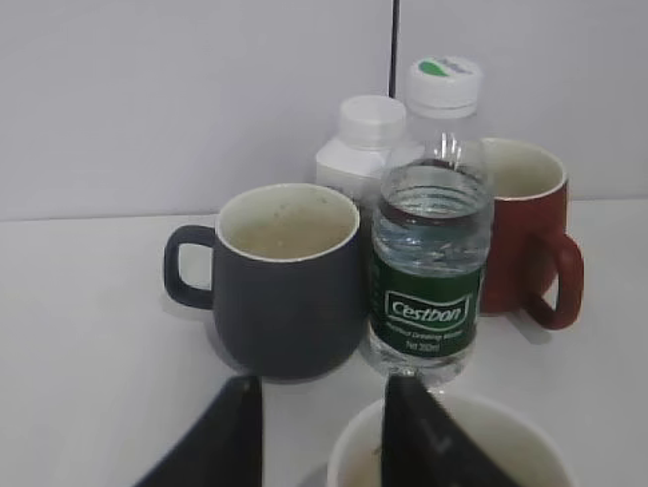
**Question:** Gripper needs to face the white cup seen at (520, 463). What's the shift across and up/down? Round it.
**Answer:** 3 in right / 3 in down

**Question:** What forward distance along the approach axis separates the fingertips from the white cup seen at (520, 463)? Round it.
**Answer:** 4 in

